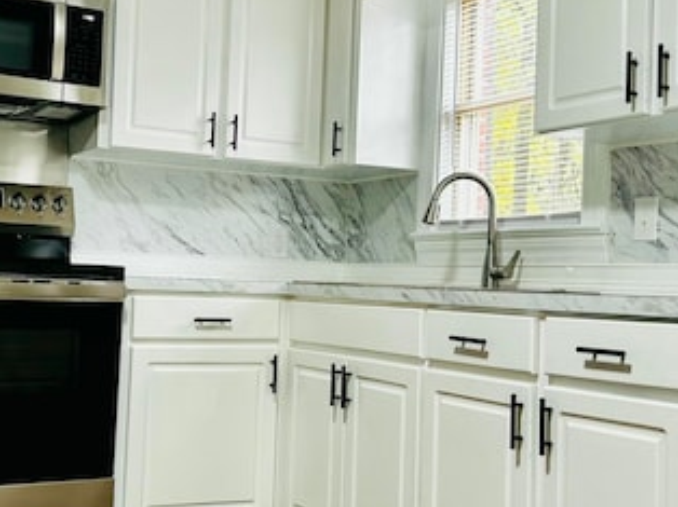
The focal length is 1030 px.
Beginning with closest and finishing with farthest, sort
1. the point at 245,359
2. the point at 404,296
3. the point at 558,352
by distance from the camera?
the point at 558,352
the point at 404,296
the point at 245,359

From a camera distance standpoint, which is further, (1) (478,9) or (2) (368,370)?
(1) (478,9)

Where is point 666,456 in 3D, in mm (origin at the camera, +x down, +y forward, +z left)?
(390, 2071, -625)

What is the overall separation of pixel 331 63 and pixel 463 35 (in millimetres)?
480

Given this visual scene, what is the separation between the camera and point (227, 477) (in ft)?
10.9

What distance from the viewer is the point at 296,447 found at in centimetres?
334

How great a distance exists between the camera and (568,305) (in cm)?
231

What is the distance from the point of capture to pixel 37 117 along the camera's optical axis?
11.3 ft

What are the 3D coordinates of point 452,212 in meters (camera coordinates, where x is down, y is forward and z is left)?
(-0.14, 3.64, -0.39)

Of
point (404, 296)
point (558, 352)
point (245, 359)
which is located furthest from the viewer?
point (245, 359)

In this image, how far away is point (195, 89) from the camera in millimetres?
3538

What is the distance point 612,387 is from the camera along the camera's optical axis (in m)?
2.21

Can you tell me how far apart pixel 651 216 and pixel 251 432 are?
4.61 feet

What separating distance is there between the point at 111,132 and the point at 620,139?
1.59 metres

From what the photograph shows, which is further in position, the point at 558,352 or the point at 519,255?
the point at 519,255

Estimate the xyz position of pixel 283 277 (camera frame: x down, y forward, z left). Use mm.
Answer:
(92, 4024, 217)

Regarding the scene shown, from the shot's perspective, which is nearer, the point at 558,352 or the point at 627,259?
the point at 558,352

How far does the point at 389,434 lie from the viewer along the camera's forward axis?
287 cm

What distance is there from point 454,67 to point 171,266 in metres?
1.24

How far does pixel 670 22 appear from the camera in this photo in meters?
2.45

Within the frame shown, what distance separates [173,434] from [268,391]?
35 cm

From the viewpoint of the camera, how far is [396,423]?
2.84 metres

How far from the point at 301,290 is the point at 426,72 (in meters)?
1.00
